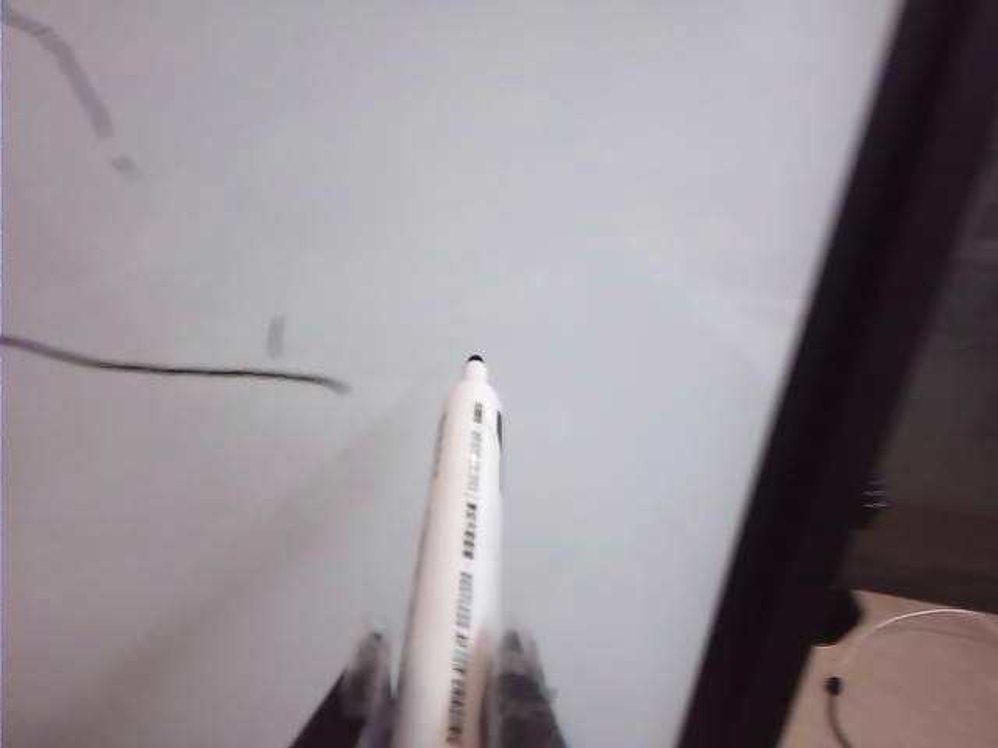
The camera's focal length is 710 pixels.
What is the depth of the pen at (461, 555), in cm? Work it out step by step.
Real size: about 1.3 cm
Edges: (420, 549), (500, 562)
Apparent size = sqrt((500 - 420)^2 + (562 - 549)^2) = 81 px
Depth = focal length * real size / apparent size = 710 * 1.3 / 81 = 11.4 cm
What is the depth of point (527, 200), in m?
0.26
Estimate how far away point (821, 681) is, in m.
1.74
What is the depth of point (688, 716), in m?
0.30
